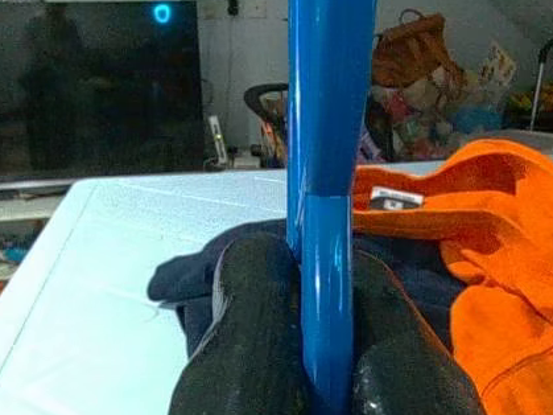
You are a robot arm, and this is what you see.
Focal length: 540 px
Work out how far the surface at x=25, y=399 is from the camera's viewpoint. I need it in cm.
about 28.8 cm

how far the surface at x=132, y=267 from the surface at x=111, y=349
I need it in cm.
about 13.1 cm

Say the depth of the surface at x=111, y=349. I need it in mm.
about 336 mm

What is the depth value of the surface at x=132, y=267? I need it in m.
about 0.460 m

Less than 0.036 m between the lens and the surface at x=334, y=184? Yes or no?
no

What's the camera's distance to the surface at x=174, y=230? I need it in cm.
about 54.9 cm

